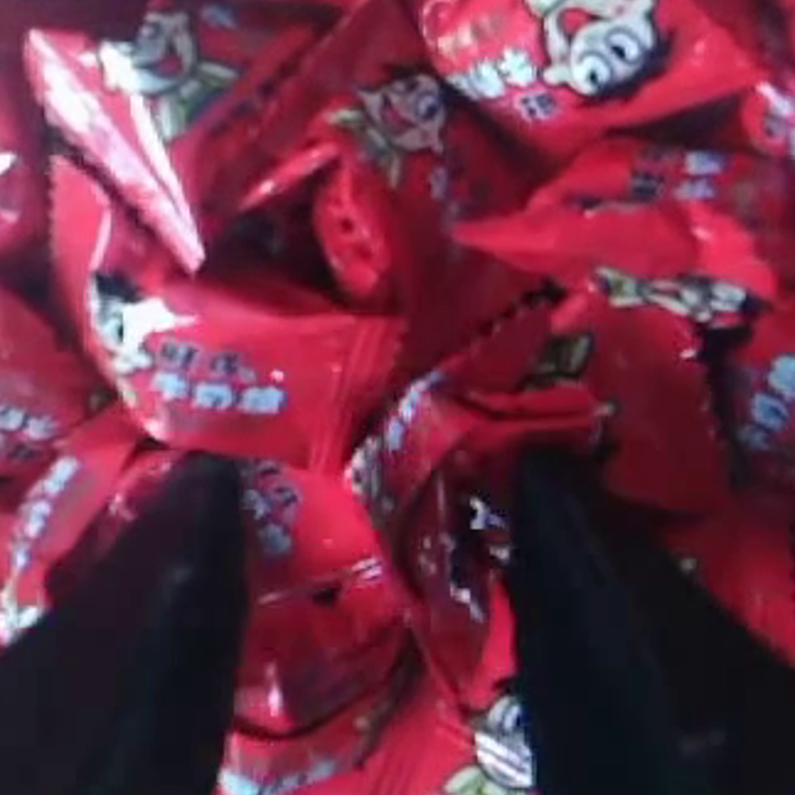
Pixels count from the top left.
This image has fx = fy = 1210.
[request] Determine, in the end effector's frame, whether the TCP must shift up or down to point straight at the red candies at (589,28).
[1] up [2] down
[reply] 1
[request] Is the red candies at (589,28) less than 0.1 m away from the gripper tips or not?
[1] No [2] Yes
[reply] 2
